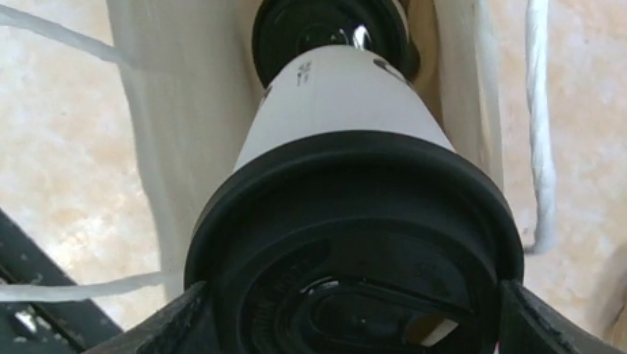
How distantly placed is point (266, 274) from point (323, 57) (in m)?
0.109

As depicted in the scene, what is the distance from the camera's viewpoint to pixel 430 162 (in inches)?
5.13

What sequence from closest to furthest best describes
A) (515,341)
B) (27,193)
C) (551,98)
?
(515,341) < (27,193) < (551,98)

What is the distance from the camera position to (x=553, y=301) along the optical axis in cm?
51.6

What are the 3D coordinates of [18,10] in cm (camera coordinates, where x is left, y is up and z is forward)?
(20.8, 11.8, 44.8)

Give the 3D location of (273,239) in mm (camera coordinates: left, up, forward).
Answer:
(8, -14, 128)

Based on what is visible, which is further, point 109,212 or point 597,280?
point 597,280

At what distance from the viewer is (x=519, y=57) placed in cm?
50.4

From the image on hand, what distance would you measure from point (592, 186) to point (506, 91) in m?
0.123

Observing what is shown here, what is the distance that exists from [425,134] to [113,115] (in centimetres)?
35.8

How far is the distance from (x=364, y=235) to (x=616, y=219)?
18.96 inches

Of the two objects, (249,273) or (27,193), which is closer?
(249,273)

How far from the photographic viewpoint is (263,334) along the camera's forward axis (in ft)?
0.463

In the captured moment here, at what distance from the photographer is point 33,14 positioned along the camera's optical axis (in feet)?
1.473

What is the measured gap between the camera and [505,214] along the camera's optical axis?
0.135 meters

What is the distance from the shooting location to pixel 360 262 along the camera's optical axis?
0.134 meters

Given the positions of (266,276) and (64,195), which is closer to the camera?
(266,276)

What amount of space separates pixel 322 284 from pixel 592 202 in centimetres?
46.3

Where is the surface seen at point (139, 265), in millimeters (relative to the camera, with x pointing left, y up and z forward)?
(132, -68, 462)

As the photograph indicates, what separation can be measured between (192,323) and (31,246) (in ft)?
1.258

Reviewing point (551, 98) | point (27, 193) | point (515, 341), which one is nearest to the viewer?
point (515, 341)

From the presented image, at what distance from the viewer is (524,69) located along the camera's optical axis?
505mm

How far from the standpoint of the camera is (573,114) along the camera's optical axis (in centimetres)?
51.5
